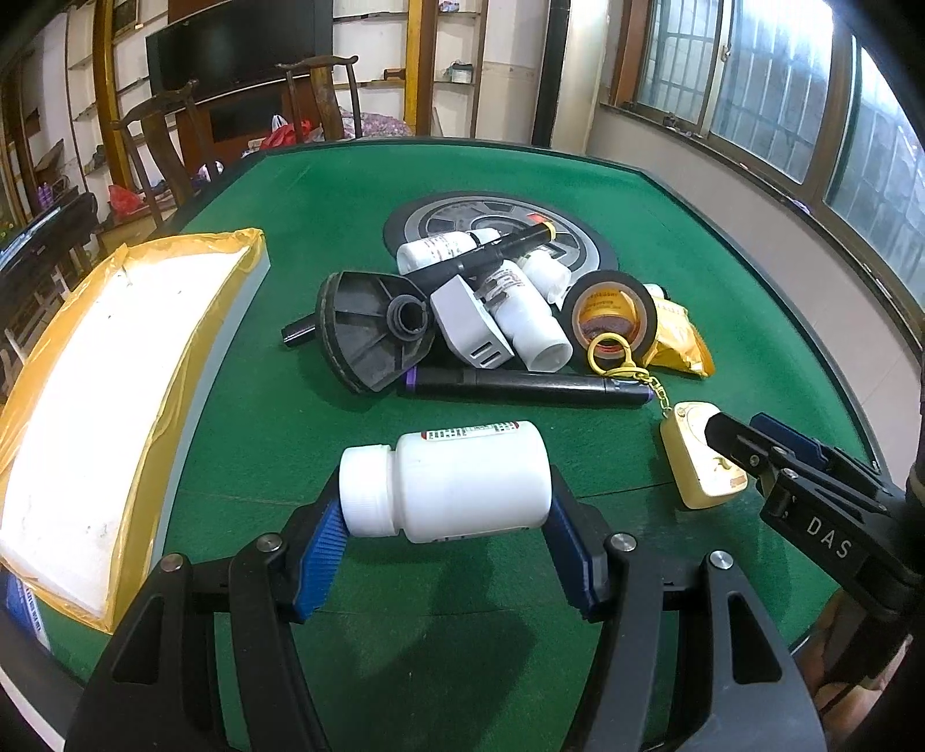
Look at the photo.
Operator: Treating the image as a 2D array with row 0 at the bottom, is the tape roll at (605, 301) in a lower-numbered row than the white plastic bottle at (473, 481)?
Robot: No.
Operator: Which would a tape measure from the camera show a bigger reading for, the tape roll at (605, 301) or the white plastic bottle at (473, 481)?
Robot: The tape roll.
